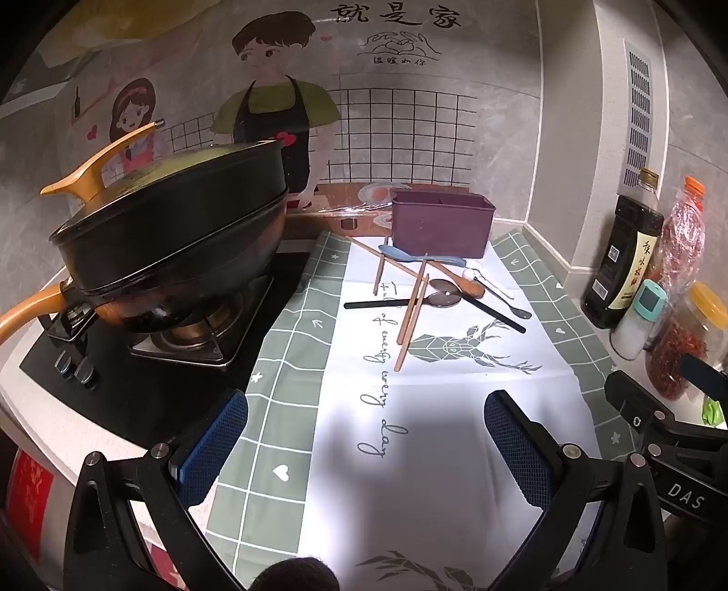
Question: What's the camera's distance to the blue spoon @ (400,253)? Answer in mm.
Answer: about 490 millimetres

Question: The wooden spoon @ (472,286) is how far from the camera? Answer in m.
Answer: about 0.406 metres

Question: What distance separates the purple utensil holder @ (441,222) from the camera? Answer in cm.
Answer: about 45.7 centimetres

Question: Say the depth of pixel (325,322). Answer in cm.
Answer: about 35.2 centimetres

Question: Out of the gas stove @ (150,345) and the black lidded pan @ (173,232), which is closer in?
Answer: the black lidded pan

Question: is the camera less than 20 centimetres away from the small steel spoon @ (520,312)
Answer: nope

